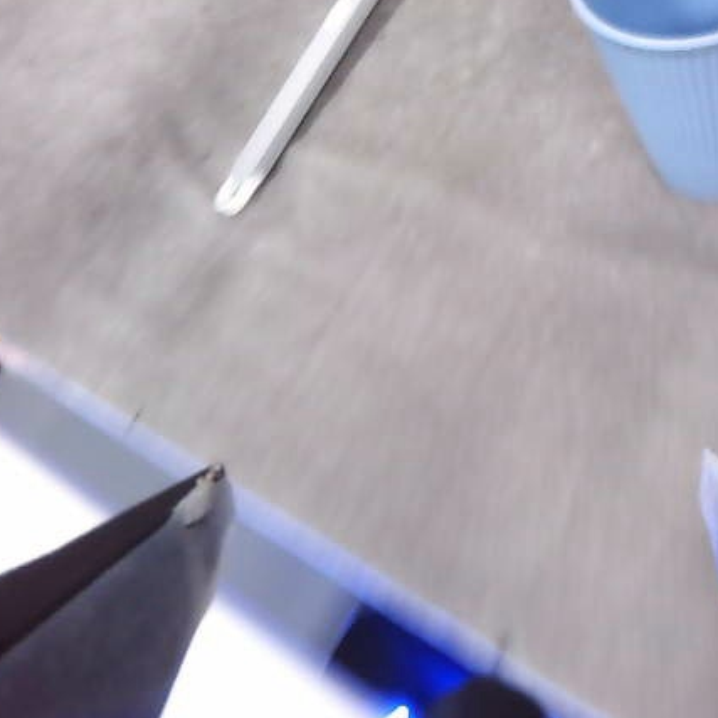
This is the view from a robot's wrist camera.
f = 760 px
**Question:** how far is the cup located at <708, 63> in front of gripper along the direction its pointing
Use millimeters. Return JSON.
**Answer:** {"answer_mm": 119}

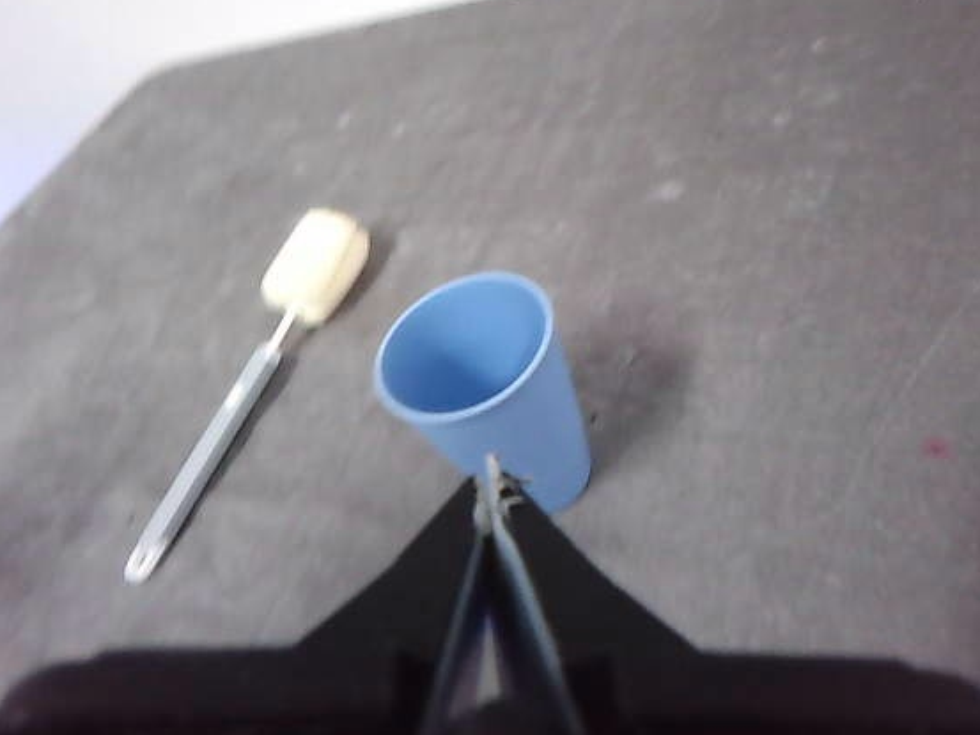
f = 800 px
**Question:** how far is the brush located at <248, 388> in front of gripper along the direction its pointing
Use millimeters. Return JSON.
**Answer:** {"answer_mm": 362}

